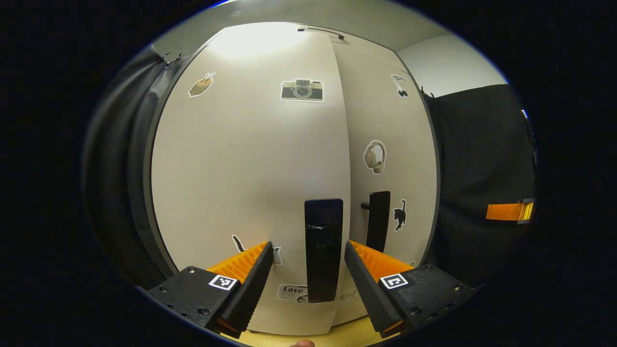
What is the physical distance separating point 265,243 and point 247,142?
11.3cm

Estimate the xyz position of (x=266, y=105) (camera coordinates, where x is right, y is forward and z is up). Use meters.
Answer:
(-0.045, 0.143, 0.085)

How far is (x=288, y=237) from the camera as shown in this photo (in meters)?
0.14

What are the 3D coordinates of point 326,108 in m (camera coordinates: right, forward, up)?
(0.020, 0.152, 0.084)

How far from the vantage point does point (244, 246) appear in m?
0.13

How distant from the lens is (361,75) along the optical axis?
20.9 cm

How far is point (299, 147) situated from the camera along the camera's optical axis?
0.14m

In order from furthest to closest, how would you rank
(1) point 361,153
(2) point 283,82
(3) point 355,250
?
(1) point 361,153
(2) point 283,82
(3) point 355,250

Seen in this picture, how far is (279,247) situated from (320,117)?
0.16 m

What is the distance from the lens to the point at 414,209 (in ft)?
0.69

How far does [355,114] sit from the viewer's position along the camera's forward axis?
0.20 meters

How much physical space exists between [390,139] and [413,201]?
0.12m

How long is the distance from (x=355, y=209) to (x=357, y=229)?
0.03 meters

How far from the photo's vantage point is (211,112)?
0.442ft

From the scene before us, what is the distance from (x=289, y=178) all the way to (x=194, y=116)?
0.14m

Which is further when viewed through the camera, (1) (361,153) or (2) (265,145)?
(1) (361,153)

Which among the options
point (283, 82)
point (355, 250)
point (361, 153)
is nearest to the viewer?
point (355, 250)

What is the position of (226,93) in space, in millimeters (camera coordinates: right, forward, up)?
(-97, 138, 111)

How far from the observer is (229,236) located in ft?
0.43

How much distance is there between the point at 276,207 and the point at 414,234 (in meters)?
0.24

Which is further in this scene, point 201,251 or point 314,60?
point 314,60

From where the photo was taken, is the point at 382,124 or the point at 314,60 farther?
the point at 382,124

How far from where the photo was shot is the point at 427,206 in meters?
0.22
